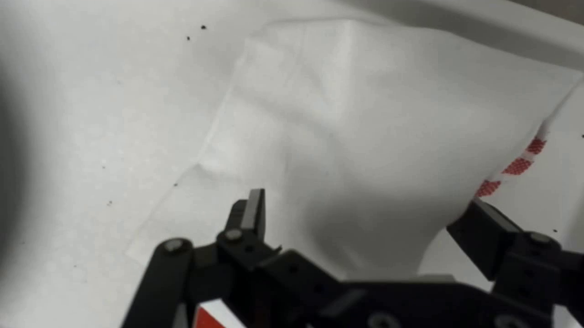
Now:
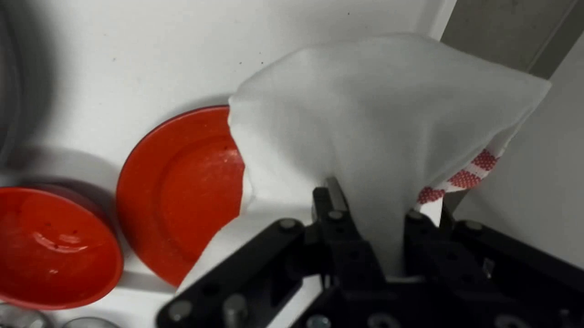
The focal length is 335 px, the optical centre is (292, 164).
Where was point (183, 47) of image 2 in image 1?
[215, 196]
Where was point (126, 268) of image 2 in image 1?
out of view
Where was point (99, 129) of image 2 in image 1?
[64, 306]
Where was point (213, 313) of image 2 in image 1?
on the gripper
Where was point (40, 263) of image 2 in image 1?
out of view
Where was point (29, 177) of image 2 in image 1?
out of view
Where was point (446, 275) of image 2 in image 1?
on the gripper
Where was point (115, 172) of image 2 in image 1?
out of view
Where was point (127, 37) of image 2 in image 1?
[135, 177]
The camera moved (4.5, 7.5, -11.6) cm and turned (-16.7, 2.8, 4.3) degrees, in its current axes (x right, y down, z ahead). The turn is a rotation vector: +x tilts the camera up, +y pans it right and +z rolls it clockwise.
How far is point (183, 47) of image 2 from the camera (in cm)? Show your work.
Same point in image 1: (215, 196)
Lens distortion: small
Without the rotation = (215, 196) rotated by (16.7, -2.8, -4.3) degrees = (195, 104)
Shift in y = 104 − 47 = 57 px
Pixels from centre = 104 − 164 = -60 px
Depth = (focal length × move down − pixels from centre × move ahead) ÷ shift = (335 × 7.5 − (-60) × (-11.6)) ÷ 57 = (2512.5 − 696) ÷ 57 = 1816.5 ÷ 57 = 31.9 cm
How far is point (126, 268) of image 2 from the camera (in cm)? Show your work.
Same point in image 1: out of view, so can't triangulate
Depth by eye ≈ 43.1 cm
